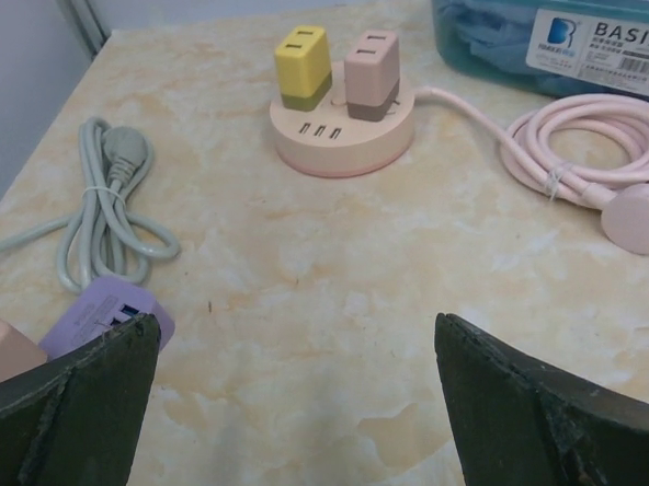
(1) After exchanging the two side halves of this picture, would the left half contain the round pink socket at column 644, row 218?
Solution: yes
(2) If the image were mistakenly rotated a full 360 degrees, which side of centre would the round pink socket at column 644, row 218 land on, left or right?
Solution: right
